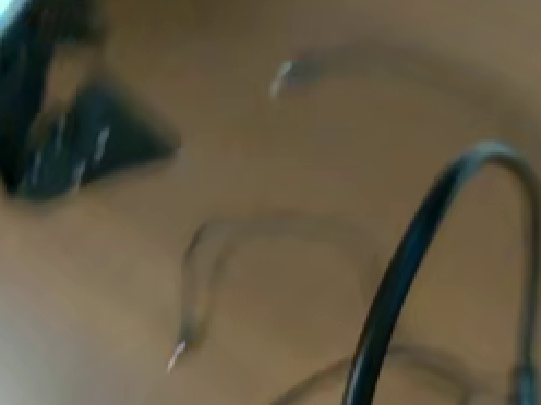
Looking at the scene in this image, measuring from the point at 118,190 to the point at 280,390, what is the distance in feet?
0.693

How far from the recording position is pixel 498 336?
485 millimetres

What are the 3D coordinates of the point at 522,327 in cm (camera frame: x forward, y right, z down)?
(48.3, 17.9, 8.9)

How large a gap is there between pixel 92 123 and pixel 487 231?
0.316 m

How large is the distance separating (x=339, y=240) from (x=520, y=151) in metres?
0.157

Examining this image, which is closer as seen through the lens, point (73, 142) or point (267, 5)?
point (73, 142)

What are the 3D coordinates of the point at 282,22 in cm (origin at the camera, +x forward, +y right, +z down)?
(62.3, 1.2, -15.6)

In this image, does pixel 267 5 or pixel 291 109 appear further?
pixel 267 5

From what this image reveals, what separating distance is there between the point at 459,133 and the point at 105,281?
0.978 feet

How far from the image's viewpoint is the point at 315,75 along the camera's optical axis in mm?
596

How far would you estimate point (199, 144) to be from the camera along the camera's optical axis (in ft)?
1.940

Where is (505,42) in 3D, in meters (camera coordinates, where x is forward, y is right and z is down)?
(0.574, 0.195, -0.133)

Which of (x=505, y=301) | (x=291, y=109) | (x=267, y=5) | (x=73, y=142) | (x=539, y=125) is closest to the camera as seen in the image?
(x=73, y=142)

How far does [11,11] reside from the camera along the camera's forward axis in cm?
30.6

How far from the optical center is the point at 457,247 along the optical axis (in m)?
0.515

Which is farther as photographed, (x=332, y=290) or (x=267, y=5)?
(x=267, y=5)

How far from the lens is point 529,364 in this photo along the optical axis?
1.552 feet

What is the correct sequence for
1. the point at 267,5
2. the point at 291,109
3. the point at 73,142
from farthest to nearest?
1. the point at 267,5
2. the point at 291,109
3. the point at 73,142

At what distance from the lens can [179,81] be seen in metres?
0.619

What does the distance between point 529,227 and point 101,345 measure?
1.084ft

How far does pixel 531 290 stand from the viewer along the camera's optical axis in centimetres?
49.2

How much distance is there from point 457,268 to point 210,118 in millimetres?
237

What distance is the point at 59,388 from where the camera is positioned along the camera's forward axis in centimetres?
53.4
